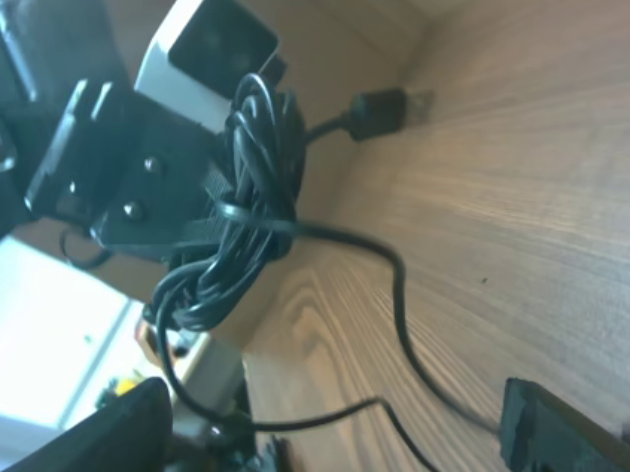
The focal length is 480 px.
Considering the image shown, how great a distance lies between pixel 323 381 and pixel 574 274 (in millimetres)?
361

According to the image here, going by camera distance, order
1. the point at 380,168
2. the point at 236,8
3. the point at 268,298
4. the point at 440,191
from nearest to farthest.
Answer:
1. the point at 236,8
2. the point at 440,191
3. the point at 380,168
4. the point at 268,298

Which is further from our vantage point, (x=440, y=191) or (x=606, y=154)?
(x=440, y=191)

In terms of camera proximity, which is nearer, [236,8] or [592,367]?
[236,8]

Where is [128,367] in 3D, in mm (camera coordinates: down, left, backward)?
(626, 884, -2372)

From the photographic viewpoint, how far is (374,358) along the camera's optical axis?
1.729 ft

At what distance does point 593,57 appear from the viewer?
428mm

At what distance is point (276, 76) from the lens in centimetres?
24.5

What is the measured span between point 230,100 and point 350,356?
0.41 meters

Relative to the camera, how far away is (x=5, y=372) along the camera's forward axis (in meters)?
2.42

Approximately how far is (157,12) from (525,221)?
0.78 metres

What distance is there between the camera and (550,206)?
0.39 meters

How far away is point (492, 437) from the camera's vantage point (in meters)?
0.33

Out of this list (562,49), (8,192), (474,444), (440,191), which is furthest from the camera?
(440,191)

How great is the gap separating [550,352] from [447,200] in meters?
0.26

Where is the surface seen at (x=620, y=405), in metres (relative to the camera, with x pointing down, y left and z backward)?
(0.095, -0.171, -0.260)

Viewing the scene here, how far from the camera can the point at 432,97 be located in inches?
29.40

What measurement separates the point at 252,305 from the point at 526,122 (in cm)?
68.0

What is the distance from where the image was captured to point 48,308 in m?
2.41

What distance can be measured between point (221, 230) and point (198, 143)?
0.152 ft

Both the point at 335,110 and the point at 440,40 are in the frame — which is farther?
the point at 335,110

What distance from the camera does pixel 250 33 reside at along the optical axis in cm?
22.8

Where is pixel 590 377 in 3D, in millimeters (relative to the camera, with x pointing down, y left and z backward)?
(86, -168, -284)
